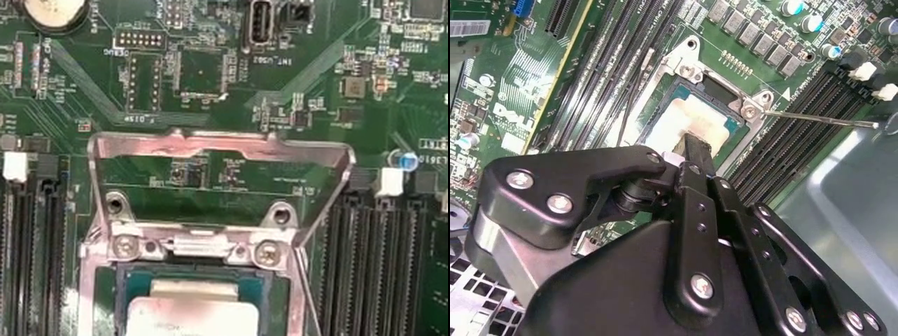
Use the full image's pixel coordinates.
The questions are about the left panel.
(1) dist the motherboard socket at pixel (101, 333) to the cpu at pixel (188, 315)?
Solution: 3.1 centimetres
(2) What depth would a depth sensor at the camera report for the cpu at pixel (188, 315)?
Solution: 18.1 centimetres
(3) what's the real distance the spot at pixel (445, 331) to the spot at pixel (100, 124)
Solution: 12.8 centimetres
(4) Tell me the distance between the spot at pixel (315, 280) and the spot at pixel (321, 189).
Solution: 3.1 centimetres
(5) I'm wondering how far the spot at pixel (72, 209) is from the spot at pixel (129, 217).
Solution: 1.9 centimetres
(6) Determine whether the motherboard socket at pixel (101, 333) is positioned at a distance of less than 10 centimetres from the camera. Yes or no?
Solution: no
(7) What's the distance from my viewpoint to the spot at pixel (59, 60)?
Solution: 17.9 centimetres
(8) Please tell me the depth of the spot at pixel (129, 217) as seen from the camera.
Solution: 18.4 centimetres
